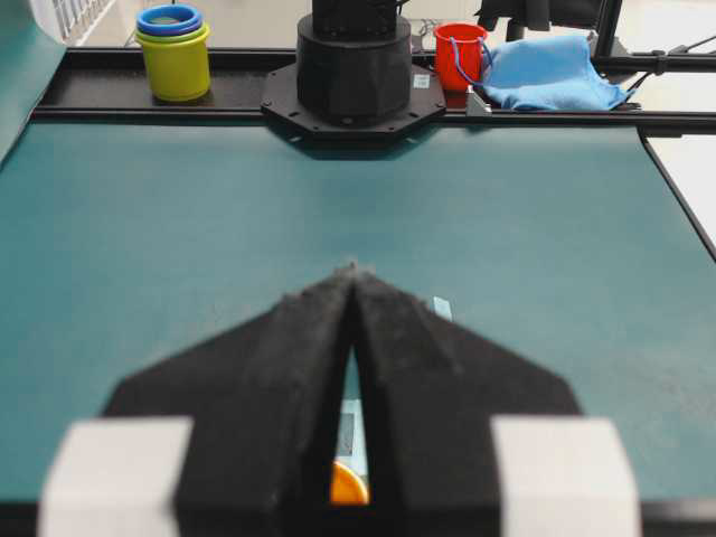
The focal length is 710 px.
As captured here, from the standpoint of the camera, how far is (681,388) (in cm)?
22.4

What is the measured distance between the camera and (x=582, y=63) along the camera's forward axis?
370 millimetres

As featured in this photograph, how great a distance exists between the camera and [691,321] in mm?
249

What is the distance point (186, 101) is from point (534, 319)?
22.7 cm

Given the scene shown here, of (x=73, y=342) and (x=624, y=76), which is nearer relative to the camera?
(x=73, y=342)

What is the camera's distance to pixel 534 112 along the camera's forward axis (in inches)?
14.36

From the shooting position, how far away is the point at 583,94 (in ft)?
1.202

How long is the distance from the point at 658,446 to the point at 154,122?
0.282 meters

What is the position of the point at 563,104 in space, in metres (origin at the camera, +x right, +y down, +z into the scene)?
(0.113, -0.082, 0.367)

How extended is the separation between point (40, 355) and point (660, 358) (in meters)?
0.204

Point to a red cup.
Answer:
[464,54]

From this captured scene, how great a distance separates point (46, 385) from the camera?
0.730ft

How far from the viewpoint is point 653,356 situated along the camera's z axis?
0.771ft

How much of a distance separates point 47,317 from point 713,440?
0.716ft

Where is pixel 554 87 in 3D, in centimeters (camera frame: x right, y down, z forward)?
(10.8, -9.1, 36.8)

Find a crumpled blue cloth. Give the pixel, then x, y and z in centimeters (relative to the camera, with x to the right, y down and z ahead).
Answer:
[550,75], at (10.7, -9.8, 36.9)

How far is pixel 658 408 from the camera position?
21.8cm
